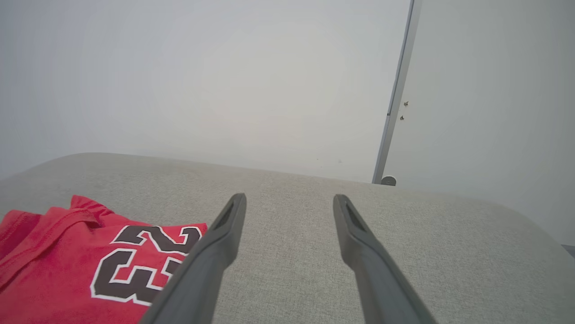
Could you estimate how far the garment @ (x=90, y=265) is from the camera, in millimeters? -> approximately 190 millimetres
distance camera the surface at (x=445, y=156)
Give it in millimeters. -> approximately 623 millimetres
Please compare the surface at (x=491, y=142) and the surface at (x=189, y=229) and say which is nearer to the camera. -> the surface at (x=189, y=229)
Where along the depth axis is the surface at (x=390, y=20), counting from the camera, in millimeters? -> approximately 467 millimetres
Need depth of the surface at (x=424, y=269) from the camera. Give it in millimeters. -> approximately 243 millimetres
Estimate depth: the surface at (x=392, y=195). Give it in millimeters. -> approximately 387 millimetres
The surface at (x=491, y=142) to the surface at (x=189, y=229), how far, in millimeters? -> approximately 758 millimetres
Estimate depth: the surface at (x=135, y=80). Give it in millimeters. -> approximately 661 millimetres
